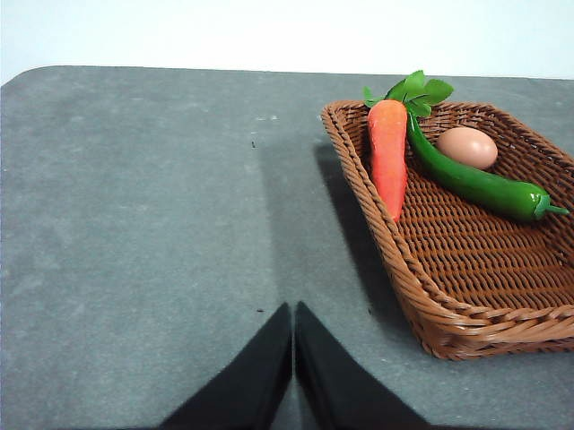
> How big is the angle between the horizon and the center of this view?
36°
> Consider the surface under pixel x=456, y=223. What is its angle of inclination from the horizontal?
1°
